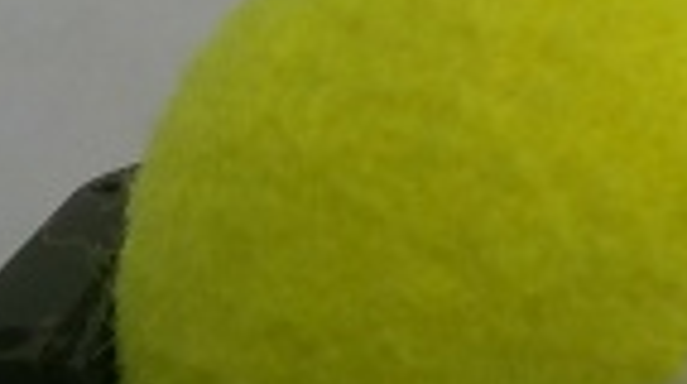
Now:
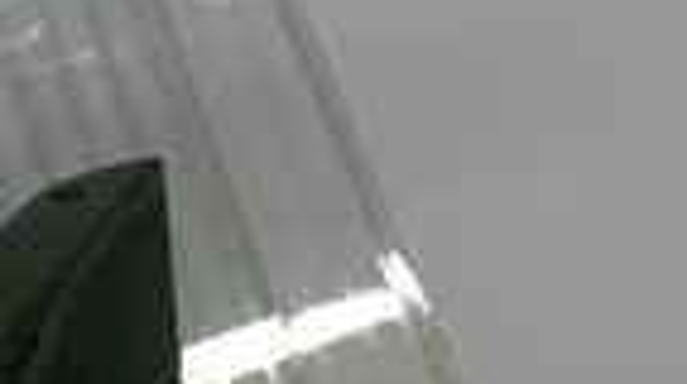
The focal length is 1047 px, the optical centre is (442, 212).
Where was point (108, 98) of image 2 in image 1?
out of view
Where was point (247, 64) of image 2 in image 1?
out of view
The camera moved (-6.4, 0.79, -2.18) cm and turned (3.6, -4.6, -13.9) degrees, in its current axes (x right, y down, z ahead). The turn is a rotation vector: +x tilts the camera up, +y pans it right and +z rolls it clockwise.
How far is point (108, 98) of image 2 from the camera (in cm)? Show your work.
Match in image 1: out of view, so can't triangulate
Depth ≈ 23.7 cm
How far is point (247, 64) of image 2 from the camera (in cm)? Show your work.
Match in image 1: out of view, so can't triangulate
Depth ≈ 24.9 cm
